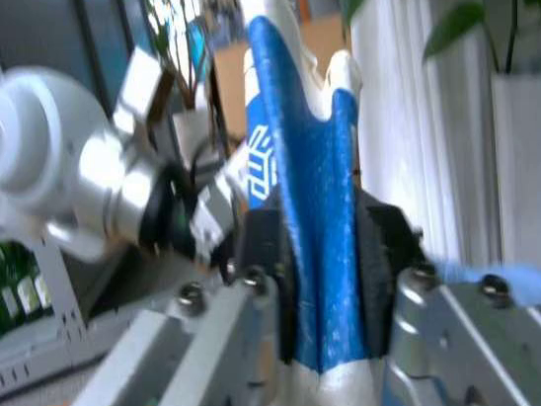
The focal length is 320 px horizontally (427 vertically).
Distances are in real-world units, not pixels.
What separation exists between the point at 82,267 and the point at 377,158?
2.785 ft

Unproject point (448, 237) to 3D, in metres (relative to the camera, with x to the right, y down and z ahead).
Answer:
(0.341, 0.050, 0.596)

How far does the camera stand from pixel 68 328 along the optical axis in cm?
90.0

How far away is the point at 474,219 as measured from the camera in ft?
1.987

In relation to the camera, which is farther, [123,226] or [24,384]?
[24,384]

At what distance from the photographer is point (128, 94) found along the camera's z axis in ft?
0.905

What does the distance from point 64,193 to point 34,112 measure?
5.1 cm

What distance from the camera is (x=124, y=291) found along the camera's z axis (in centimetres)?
98.7

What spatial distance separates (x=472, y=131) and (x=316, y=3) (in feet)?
1.858

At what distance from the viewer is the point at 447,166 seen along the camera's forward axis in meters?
0.569

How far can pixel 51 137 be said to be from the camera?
0.832ft

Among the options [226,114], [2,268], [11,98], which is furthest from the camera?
[2,268]

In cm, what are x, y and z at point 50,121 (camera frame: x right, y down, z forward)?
(-17.2, -4.7, 25.3)

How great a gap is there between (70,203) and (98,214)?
24 mm

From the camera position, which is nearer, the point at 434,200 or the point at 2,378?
the point at 434,200

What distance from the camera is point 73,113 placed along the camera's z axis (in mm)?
262

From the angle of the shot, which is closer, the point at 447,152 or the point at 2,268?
the point at 447,152

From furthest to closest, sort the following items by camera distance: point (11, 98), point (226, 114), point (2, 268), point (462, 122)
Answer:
point (2, 268)
point (226, 114)
point (462, 122)
point (11, 98)

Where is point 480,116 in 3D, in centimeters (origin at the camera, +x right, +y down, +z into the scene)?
(38.3, -11.9, 56.3)

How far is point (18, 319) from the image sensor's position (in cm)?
101.5

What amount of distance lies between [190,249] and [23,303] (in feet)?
3.427

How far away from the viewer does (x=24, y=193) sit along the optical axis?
258mm

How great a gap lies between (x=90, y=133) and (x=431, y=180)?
56.2cm
